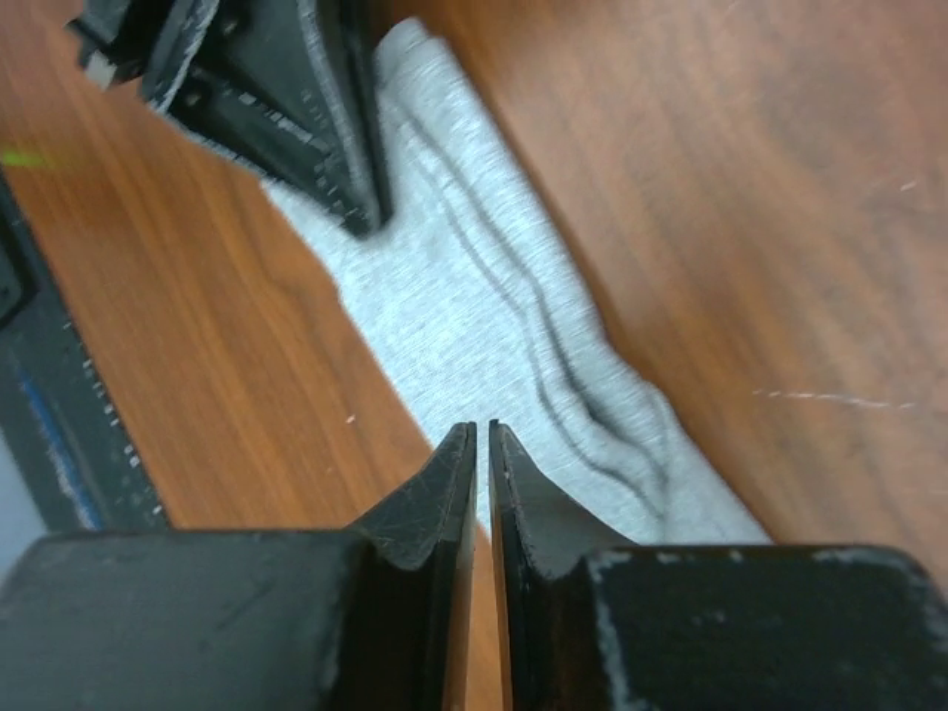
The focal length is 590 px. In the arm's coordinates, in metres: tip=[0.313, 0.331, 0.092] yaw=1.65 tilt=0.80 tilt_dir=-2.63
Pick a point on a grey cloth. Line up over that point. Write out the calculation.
Grey cloth: pixel (468, 302)
Spot straight below the gripper: (554, 387)
Gap right in the image ≈ -0.034 m
Gap up in the image ≈ 0.030 m
Image right, in the arm's axes = (cos(yaw), sin(yaw)) = (cos(1.65), sin(1.65)) = (-0.079, 0.997)
Image up, in the arm's axes = (-sin(yaw), cos(yaw)) = (-0.997, -0.079)
Move = gap right × image right + gap up × image up = -0.034 × (-0.079, 0.997) + 0.030 × (-0.997, -0.079) = (-0.027, -0.036) m
New position = tip + move = (0.313, 0.331) + (-0.027, -0.036) = (0.286, 0.295) m
Distance to move = √((-0.027)² + (-0.036)²) = 0.045 m
Lined up already (within 0.02 m)? 0.045 ≥ 0.02, so no
